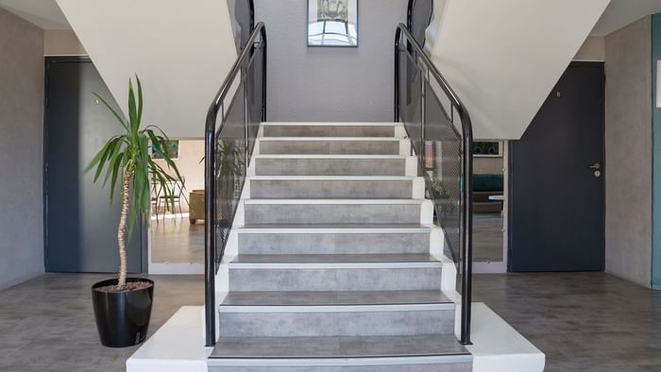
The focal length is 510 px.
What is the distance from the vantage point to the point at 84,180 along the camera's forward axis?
567 centimetres

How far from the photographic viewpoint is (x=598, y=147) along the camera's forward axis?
19.2 feet

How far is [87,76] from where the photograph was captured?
18.5 ft

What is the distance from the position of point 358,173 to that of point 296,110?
2014 mm

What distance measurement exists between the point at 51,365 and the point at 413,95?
3377 mm

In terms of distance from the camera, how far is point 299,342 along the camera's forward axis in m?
2.73

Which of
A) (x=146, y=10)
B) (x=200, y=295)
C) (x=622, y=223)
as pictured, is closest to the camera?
(x=146, y=10)

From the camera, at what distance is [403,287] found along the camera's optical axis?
10.3ft

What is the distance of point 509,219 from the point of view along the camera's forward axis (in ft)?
19.1

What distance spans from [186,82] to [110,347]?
91.6 inches

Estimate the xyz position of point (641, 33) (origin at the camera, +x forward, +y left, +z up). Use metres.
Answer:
(5.20, -3.17, 1.55)

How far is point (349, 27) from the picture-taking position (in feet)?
19.5

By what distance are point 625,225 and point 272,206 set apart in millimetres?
4034

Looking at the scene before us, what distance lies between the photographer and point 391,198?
3916 mm

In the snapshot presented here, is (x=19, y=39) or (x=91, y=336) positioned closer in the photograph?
(x=91, y=336)

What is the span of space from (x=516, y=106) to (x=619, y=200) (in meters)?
1.86

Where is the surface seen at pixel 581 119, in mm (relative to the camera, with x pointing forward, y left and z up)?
(5824, -2863, 760)

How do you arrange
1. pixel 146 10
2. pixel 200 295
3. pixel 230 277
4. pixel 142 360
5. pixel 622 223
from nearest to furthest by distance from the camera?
pixel 142 360, pixel 230 277, pixel 146 10, pixel 200 295, pixel 622 223

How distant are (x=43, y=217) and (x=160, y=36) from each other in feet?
9.46

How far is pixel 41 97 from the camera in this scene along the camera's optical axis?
5625 millimetres

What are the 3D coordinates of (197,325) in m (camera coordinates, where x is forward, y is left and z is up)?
(3.10, 0.81, -0.85)

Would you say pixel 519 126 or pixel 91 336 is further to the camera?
pixel 519 126
